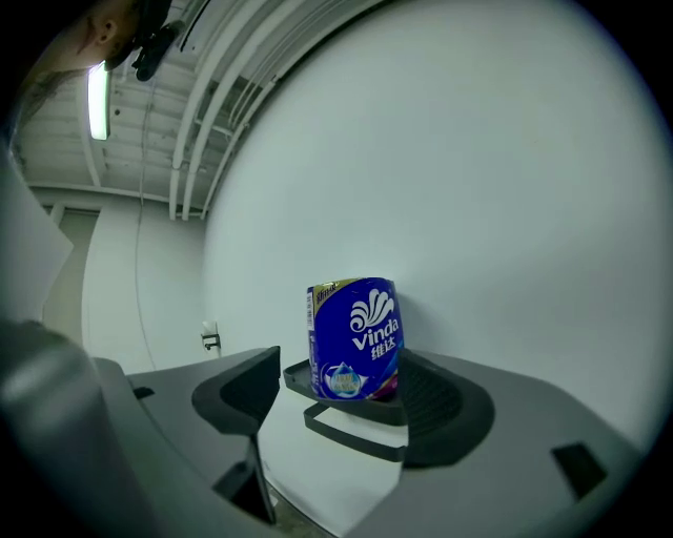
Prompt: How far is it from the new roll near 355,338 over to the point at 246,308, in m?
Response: 0.521

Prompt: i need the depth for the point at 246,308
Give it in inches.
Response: 20.2

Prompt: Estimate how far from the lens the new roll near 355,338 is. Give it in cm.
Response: 12.1

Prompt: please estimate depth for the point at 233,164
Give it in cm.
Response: 105.3

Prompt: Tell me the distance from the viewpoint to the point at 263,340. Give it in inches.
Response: 16.5

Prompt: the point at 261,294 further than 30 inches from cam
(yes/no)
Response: no

